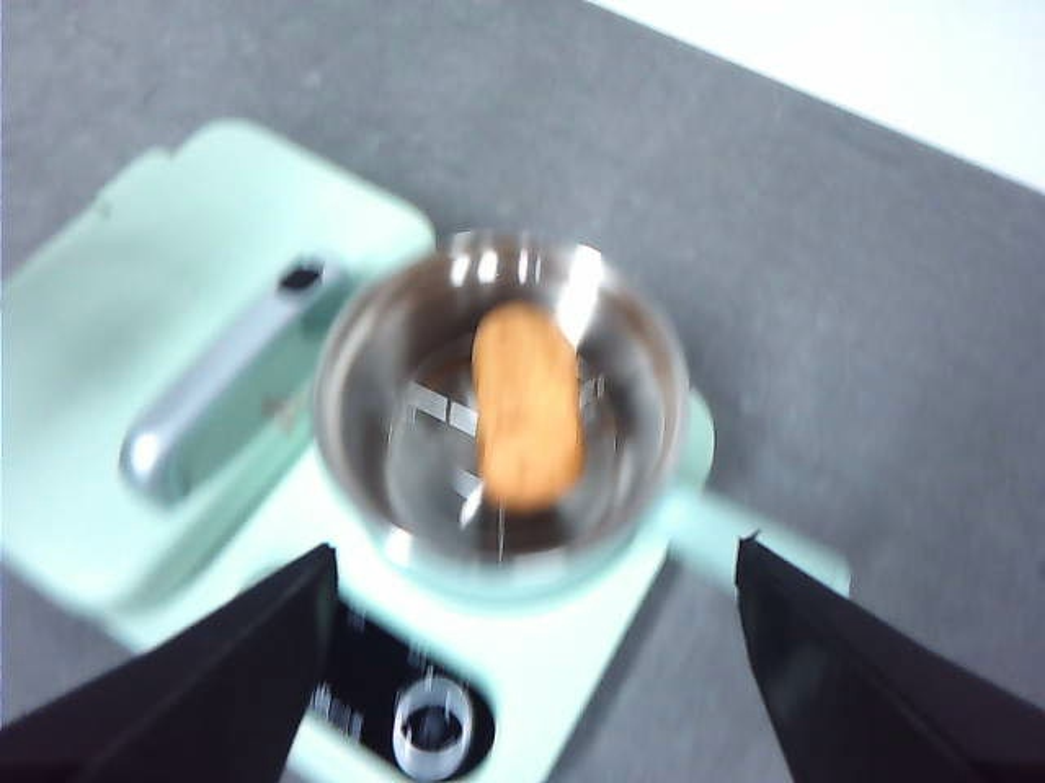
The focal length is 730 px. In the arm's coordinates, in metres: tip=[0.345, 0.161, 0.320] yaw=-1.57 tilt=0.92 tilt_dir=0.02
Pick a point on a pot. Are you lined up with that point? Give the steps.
Pot: at (428, 465)
Going straight down, the gripper lands at: (539, 735)
Error right in the picture ≈ -0.053 m
Error up in the picture ≈ 0.108 m
Picture right, in the arm's axes = (cos(yaw), sin(yaw)) = (cos(-1.57), sin(-1.57)) = (0.001, -1.000)
Picture up, in the arm's axes = (-sin(yaw), cos(yaw)) = (1.000, 0.001)
Move = error right × picture right + error up × picture up = -0.053 × (0.001, -1.000) + 0.108 × (1.000, 0.001) = (0.108, 0.053) m
Target = tip + move = (0.345, 0.161) + (0.108, 0.053) = (0.453, 0.214) m
Length of the move = √(0.108² + 0.053²) = 0.120 m
Lined up (within 0.02 m)? 0.120 ≥ 0.02, so no
